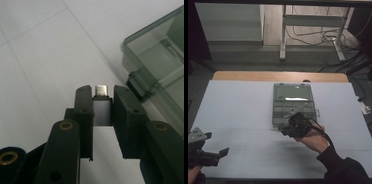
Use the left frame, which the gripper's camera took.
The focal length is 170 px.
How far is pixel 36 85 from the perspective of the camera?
7.54 inches

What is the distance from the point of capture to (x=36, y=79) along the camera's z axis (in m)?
0.194

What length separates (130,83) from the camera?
16.5 centimetres

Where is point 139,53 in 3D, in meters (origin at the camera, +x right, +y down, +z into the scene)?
(0.054, -0.044, 0.190)

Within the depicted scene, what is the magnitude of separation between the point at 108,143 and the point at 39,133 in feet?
0.237

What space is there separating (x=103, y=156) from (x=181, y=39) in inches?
5.63

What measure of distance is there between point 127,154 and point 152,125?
18mm

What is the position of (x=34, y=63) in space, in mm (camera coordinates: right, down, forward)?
(-70, -34, 201)

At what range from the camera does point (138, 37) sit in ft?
0.513

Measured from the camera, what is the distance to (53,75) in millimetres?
194

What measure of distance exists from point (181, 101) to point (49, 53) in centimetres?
15.8

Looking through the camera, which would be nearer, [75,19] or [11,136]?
[11,136]

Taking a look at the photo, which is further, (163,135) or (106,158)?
(106,158)

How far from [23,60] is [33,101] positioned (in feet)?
0.189

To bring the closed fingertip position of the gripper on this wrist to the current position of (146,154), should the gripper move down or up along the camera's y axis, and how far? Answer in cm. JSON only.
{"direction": "down", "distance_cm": 1.7}

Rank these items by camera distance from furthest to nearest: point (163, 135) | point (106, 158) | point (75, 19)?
1. point (75, 19)
2. point (106, 158)
3. point (163, 135)

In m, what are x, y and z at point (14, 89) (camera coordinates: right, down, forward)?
(-0.092, -0.003, 0.193)

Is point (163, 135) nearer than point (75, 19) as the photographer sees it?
Yes

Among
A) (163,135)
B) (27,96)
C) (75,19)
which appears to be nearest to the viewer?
(163,135)

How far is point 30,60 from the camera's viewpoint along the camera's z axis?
204mm

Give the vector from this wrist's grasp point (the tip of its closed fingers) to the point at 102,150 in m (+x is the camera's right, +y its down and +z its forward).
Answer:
(0.005, 0.049, 0.049)

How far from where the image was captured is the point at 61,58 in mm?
200

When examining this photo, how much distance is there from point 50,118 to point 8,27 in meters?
0.145

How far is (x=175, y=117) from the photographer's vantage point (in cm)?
13.5

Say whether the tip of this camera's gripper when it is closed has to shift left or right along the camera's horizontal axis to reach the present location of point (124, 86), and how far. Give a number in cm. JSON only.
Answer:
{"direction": "right", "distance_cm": 3.0}

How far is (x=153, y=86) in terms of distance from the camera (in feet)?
0.454

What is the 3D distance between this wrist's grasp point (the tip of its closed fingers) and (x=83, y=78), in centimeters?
8.1
